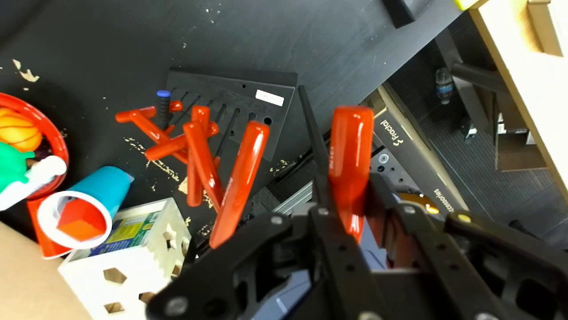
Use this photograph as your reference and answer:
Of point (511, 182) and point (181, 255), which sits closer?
point (181, 255)

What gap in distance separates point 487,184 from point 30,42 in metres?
1.700

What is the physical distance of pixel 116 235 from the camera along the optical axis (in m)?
0.547

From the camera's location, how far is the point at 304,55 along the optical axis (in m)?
0.509

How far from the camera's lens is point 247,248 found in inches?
4.07

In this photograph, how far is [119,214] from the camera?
60.0cm

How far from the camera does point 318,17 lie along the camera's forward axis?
48.6 cm

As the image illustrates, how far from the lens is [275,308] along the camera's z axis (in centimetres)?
56.3

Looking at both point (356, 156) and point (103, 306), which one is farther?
point (103, 306)

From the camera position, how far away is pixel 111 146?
558 mm

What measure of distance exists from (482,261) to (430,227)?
2.3 cm

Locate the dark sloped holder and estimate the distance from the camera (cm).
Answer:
[277,82], 52.3 cm

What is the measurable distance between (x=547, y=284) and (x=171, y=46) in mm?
516

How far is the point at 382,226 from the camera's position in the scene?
138mm

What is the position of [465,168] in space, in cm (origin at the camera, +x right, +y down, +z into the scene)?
(81.5, 3.5, 148.5)

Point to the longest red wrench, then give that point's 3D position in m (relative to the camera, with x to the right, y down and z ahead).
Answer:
(351, 137), at (0.032, -0.011, 0.160)

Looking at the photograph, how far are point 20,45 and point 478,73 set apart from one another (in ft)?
3.748

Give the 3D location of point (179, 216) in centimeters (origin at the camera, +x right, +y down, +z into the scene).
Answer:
(-20.0, 10.5, 61.0)

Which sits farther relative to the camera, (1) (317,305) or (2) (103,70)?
(2) (103,70)
